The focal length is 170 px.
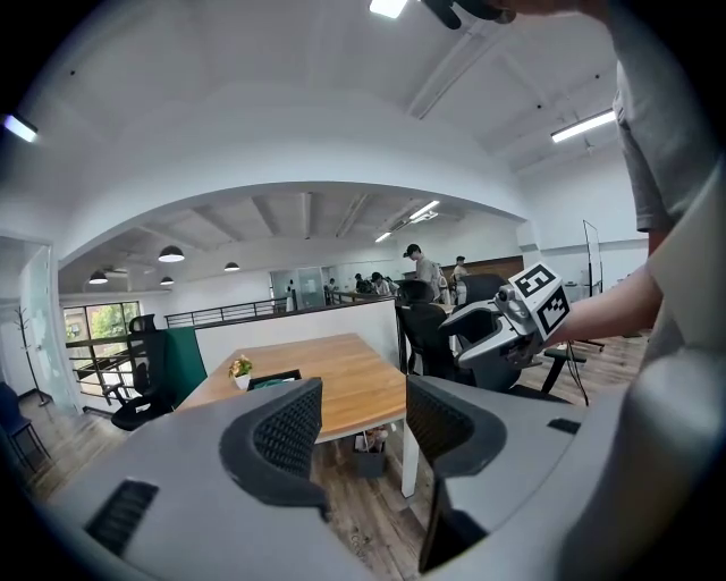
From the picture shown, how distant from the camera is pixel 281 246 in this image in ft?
20.289

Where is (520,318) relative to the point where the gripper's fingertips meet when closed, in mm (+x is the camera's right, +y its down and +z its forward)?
(211, -16, 77)

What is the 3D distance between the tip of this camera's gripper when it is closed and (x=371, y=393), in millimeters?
590

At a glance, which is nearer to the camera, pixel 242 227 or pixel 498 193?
pixel 498 193

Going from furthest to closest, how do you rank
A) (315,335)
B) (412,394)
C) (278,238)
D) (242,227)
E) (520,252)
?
(278,238) → (242,227) → (520,252) → (315,335) → (412,394)

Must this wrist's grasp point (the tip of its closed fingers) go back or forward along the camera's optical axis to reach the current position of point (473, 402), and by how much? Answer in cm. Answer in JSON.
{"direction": "back", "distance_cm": 5.6}

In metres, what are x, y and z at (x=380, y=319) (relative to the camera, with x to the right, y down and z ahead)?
(0.169, 0.257, 1.561)

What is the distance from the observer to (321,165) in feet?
4.634

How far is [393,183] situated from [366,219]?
14.443ft

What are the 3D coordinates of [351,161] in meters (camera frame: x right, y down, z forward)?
(-0.114, -1.329, 1.499)

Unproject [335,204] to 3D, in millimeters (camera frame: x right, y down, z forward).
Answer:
(-802, -2582, 4725)

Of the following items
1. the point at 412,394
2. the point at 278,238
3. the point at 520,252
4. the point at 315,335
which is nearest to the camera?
the point at 412,394

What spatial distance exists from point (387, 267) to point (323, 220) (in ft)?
10.338

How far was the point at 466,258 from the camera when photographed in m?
4.374

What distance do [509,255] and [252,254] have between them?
8131 mm

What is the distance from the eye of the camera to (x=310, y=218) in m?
5.287

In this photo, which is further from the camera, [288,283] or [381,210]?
[288,283]

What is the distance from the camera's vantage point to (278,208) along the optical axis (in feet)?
14.788

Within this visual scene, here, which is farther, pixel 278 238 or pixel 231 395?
pixel 278 238

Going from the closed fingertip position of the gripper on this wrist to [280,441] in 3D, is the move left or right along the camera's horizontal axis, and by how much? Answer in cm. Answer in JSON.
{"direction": "left", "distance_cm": 4.2}

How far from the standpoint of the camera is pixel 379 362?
85.1 centimetres

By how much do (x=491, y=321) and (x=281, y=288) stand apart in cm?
685.6

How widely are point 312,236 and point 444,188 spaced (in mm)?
5594

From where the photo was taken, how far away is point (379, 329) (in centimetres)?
156.1

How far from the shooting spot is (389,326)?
1595mm

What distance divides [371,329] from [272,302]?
592.5 centimetres

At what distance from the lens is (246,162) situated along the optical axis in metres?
1.197
